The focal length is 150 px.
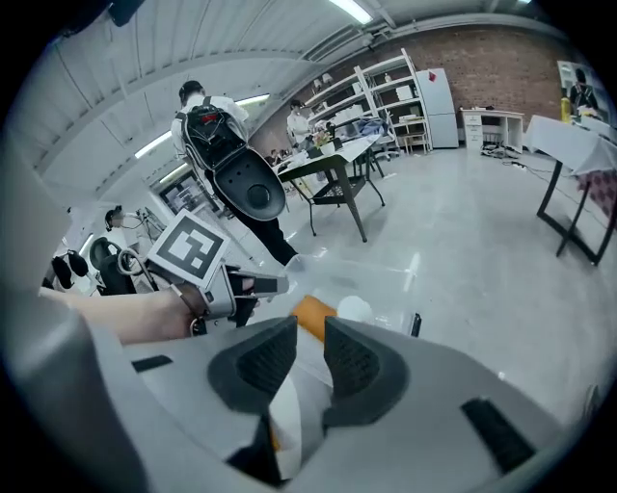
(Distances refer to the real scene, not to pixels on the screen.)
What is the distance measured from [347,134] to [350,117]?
394mm

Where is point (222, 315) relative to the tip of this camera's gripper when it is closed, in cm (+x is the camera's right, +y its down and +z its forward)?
(-8.9, 2.0, 2.5)

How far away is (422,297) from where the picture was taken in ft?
2.022

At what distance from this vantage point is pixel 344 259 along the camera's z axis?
41.42 inches

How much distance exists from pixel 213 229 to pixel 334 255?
1.029m

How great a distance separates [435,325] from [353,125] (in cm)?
388.3

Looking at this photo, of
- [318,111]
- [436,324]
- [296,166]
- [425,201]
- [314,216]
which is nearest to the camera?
[436,324]

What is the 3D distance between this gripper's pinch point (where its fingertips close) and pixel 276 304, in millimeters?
697

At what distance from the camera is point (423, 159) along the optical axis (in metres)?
1.852

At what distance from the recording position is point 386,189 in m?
1.579

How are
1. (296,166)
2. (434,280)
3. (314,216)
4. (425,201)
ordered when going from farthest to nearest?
(314,216) → (425,201) → (296,166) → (434,280)

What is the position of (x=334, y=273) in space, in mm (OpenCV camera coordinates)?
(109, 138, 724)

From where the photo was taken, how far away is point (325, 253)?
3.901 ft

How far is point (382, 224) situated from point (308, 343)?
102.8 cm

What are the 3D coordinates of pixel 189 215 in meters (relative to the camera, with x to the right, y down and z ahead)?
(-0.132, -0.034, 0.127)

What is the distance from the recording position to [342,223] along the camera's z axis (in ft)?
4.612

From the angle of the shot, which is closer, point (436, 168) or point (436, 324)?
point (436, 324)

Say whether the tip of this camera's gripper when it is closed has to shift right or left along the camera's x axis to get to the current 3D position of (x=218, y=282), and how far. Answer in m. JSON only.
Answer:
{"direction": "left", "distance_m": 0.090}

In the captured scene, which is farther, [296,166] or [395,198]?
[395,198]

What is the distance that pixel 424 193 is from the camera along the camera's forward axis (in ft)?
3.994

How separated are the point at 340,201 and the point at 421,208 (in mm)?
745

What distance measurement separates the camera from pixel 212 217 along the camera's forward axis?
31.05 inches

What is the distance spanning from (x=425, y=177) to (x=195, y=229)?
7.084 feet

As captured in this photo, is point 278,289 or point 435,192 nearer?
point 278,289

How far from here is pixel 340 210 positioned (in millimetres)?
1632

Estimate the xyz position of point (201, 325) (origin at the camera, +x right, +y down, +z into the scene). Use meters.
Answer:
(-0.121, 0.087, 0.126)

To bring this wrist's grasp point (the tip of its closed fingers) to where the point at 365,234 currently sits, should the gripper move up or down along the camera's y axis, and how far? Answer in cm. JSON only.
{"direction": "up", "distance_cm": 15.4}
